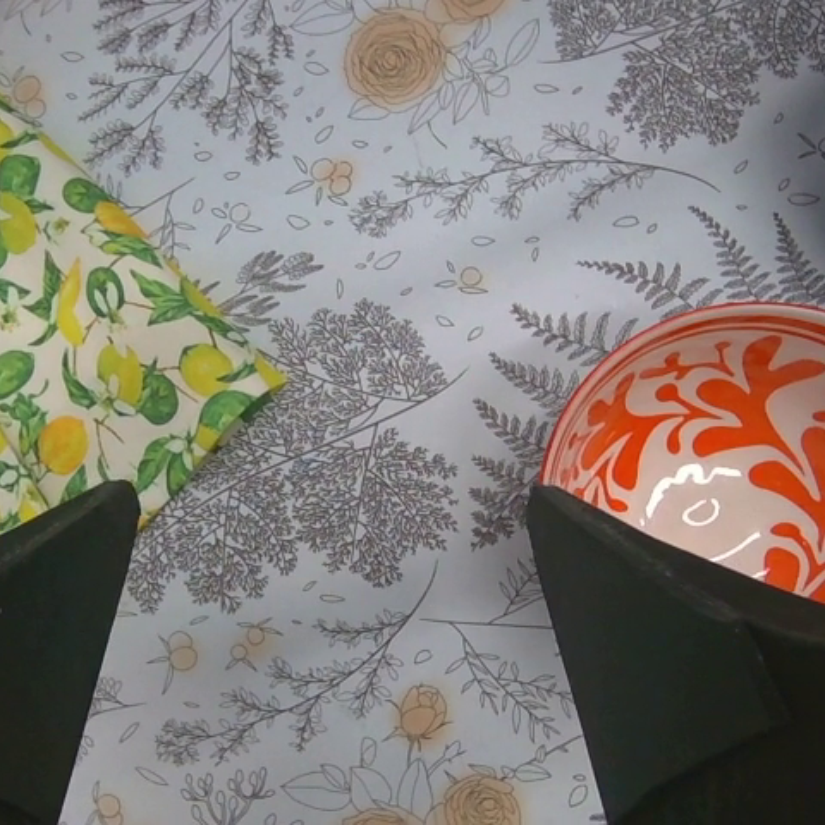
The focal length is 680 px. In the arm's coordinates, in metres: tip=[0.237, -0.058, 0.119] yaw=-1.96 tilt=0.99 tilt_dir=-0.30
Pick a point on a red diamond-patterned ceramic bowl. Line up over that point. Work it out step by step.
Red diamond-patterned ceramic bowl: at (734, 433)
Going straight down, the gripper lands at: (372, 495)
Offset right in the picture ≈ 0.119 m
Offset up in the picture ≈ 0.021 m
Picture right, in the arm's axes = (cos(yaw), sin(yaw)) = (cos(-1.96), sin(-1.96)) = (-0.379, -0.925)
Picture up, in the arm's axes = (-sin(yaw), cos(yaw)) = (0.925, -0.379)
Move = offset right × picture right + offset up × picture up = 0.119 × (-0.379, -0.925) + 0.021 × (0.925, -0.379) = (-0.026, -0.118) m
Target = tip + move = (0.237, -0.058) + (-0.026, -0.118) = (0.211, -0.176) m
Length of the move = √((-0.026)² + (-0.118)²) = 0.121 m
Already lined up (within 0.02 m)? 0.121 ≥ 0.02, so no
